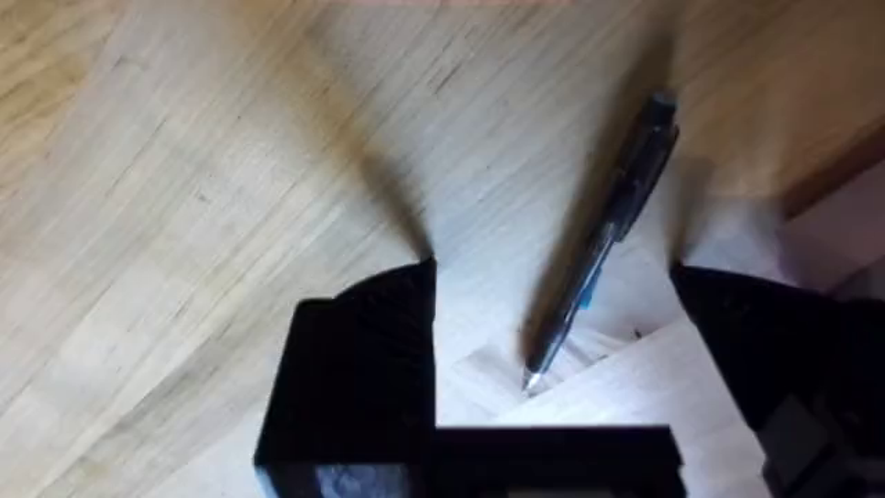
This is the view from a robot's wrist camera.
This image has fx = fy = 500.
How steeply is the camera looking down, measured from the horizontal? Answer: 57 degrees
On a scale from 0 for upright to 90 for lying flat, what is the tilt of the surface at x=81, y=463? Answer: 90 degrees
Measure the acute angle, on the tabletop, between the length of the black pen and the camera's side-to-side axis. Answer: 77 degrees
